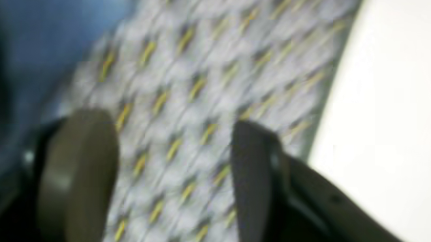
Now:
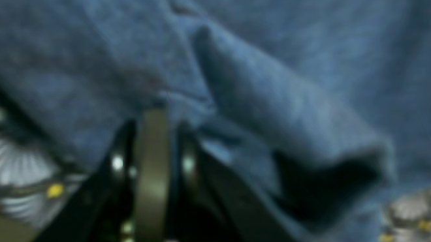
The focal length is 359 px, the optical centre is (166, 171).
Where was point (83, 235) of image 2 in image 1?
on the gripper
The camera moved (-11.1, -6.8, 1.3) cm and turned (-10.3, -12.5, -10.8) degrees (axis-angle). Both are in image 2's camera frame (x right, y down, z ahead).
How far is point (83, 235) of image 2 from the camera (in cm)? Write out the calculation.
Match in image 1: it moves with the camera, so can't triangulate
Estimated depth ~ 7.2 cm
